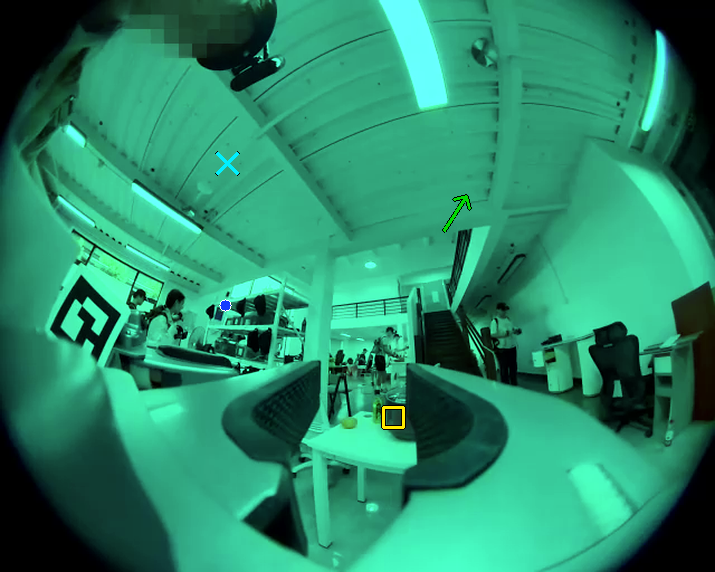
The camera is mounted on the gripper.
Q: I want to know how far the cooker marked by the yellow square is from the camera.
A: 0.6 m
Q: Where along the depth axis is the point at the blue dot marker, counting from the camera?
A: 2.3 m
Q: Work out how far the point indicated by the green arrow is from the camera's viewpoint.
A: 1.7 m
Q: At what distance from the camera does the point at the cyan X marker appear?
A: 1.3 m
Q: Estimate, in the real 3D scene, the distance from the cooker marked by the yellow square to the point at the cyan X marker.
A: 2.5 m
